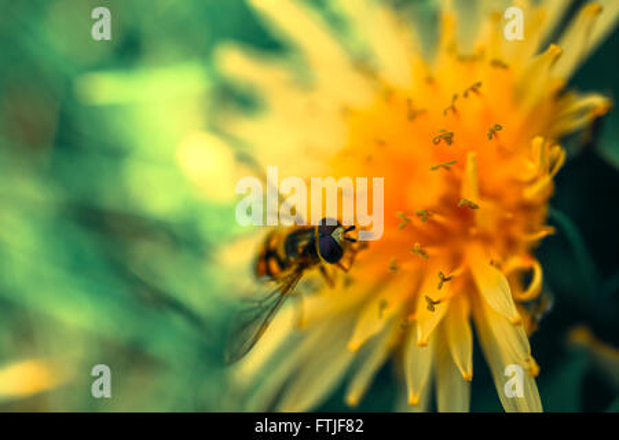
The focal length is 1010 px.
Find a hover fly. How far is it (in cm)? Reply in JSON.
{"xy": [288, 274], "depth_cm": 6.5}
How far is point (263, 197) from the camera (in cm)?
7.1
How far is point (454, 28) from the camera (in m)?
0.065
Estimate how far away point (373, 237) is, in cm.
6.3
